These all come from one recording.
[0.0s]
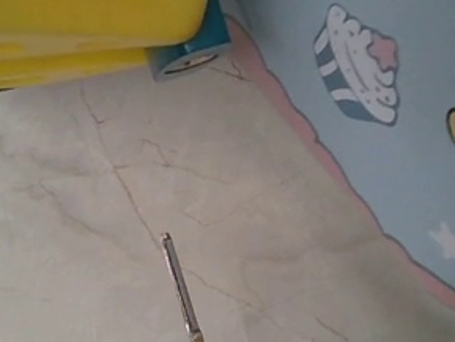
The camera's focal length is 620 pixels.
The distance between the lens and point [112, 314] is 14.5 cm.
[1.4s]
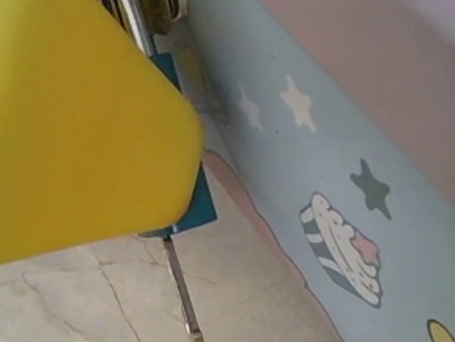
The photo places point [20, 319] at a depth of 15.3 cm.
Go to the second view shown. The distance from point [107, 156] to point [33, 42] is 1.6 cm.
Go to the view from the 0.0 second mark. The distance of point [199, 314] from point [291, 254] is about 2.5 cm.
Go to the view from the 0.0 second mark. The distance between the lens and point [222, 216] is 14.8 cm.
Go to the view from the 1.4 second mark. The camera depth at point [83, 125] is 6.3 cm.
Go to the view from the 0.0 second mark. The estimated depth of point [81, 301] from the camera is 14.8 cm.
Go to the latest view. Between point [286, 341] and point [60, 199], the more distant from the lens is point [286, 341].
